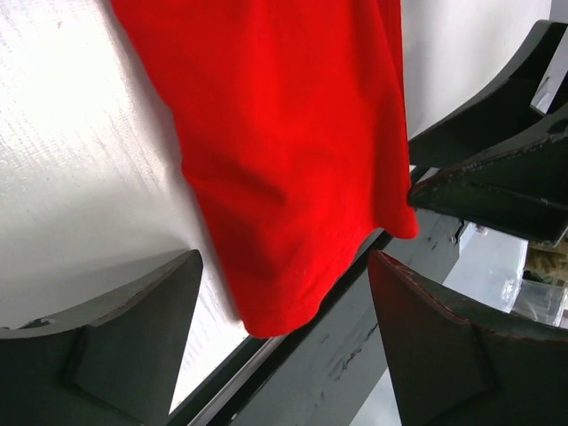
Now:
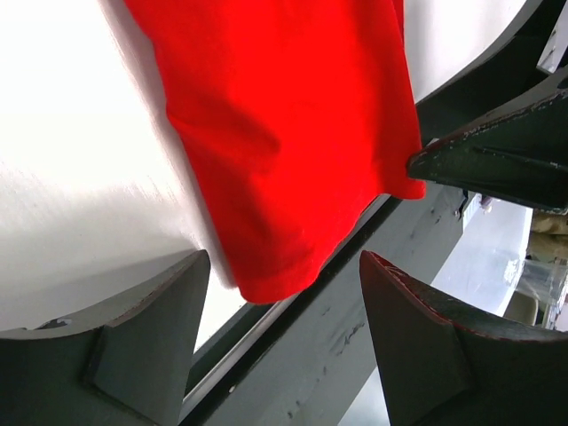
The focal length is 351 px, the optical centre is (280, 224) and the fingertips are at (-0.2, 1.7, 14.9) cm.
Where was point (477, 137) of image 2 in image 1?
[474, 172]
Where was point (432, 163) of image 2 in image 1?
[432, 194]
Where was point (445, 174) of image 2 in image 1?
[444, 204]
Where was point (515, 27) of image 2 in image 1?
[510, 70]
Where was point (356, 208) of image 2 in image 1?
[354, 243]
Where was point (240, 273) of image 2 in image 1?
[245, 308]
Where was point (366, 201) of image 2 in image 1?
[364, 236]
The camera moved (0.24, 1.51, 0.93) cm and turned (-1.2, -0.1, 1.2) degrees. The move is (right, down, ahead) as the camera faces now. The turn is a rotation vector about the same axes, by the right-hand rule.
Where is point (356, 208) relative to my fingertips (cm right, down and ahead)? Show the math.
Same point in image 1: (354, 243)
Lens distortion: small
With the camera's turn undone = (354, 243) rotated by (1.2, 0.1, -1.2) degrees = (355, 234)
Disparity in y = 234 − 208 = 26 px
Pixels from centre = 234 − 224 = 10 px
Depth = (focal length × move down − pixels from centre × move ahead) / disparity = (351 × 1.51 − 10 × 0.93) / 26 = (530.01 − 9.3) / 26 = 520.71 / 26 = 20.0 cm
Right of the camera = (x − centre x) × depth / focal length = (356 − 280) × 20.0 / 351 = 4.3 cm
Down from the camera = (y − centre y) × depth / focal length = (208 − 224) × 20.0 / 351 = -0.9 cm
From the fingertips = (right, down, depth) − fingertips = (4.3, -0.9, 20.0) − (-0.2, 1.7, 14.9) = (4.5, -2.6, 5.1) cm
Between the fingers? no
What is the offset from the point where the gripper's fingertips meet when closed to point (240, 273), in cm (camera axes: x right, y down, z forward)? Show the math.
Same point in image 1: (245, 308)
Lens distortion: small
With the camera's turn undone = (245, 308) rotated by (1.2, 0.1, -1.2) degrees = (247, 301)
Disparity in y = 301 − 273 = 28 px
Pixels from centre = 301 − 224 = 77 px
Depth = (focal length × move down − pixels from centre × move ahead) / disparity = (351 × 1.51 − 77 × 0.93) / 28 = (530.01 − 71.61) / 28 = 458.4 / 28 = 16.4 cm
Right of the camera = (x − centre x) × depth / focal length = (240 − 280) × 16.4 / 351 = -1.9 cm
Down from the camera = (y − centre y) × depth / focal length = (273 − 224) × 16.4 / 351 = 2.3 cm
From the fingertips = (right, down, depth) − fingertips = (-1.9, 2.3, 16.4) − (-0.2, 1.7, 14.9) = (-1.7, 0.6, 1.5) cm
Between the fingers? maybe
